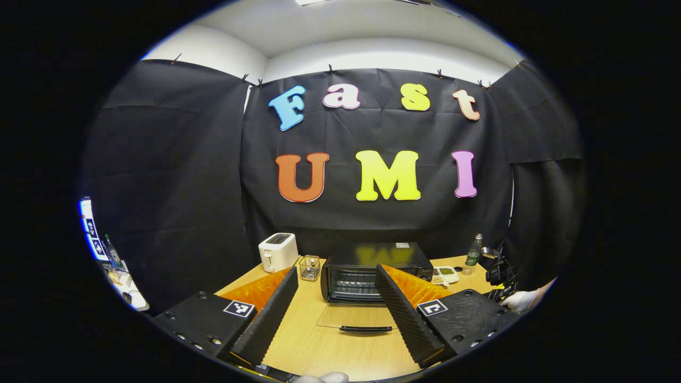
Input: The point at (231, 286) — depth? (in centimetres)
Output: About 45.7 cm
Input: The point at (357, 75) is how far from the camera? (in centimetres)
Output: About 76.6 cm
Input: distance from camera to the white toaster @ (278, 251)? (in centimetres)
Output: About 59.2 cm
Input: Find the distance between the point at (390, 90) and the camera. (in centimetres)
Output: About 75.3 cm
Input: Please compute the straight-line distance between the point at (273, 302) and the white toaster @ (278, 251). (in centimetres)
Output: About 57.5 cm
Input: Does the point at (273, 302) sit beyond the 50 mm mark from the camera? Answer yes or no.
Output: Yes
